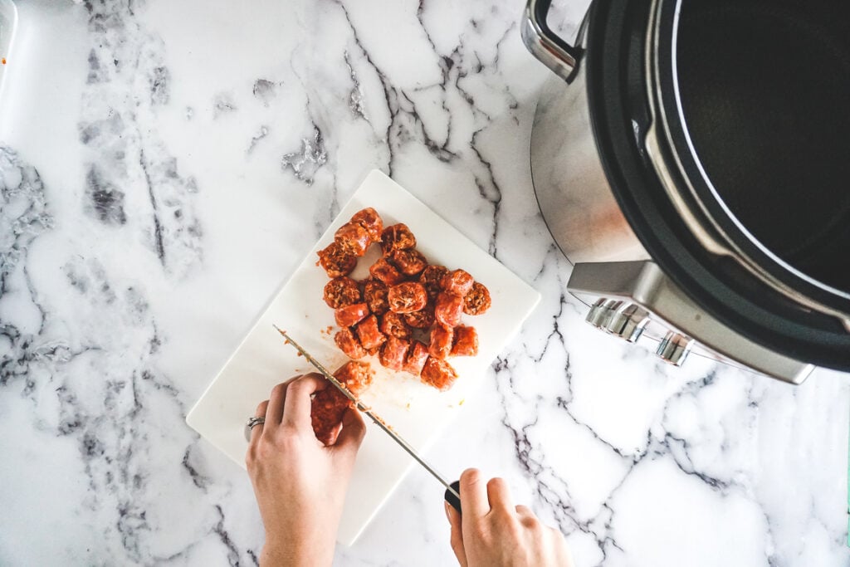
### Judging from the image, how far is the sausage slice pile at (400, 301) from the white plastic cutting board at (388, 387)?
0.094 m

